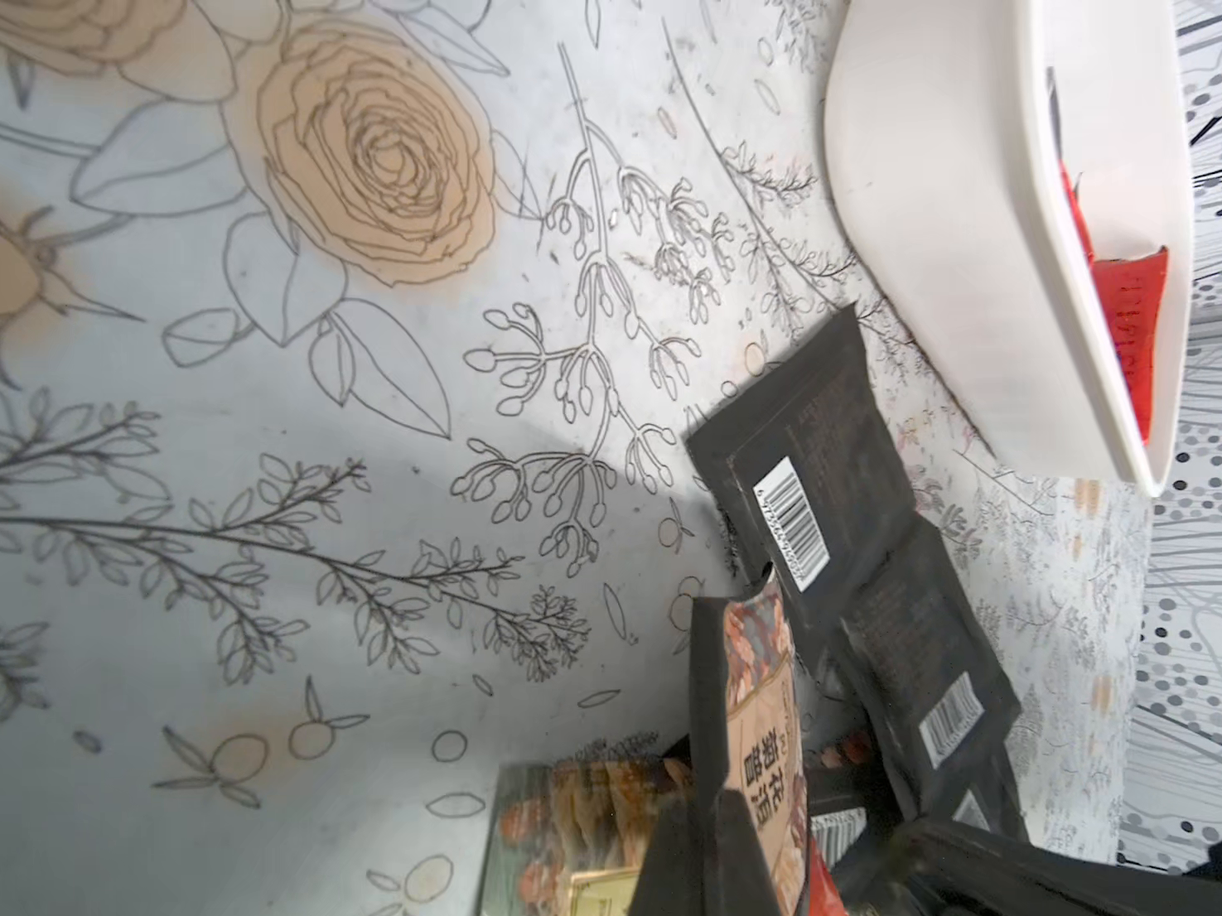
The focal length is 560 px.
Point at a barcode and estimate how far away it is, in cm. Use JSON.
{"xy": [780, 494], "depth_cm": 16.2}
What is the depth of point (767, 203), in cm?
16.2
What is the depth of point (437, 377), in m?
0.10
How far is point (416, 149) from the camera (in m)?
0.10
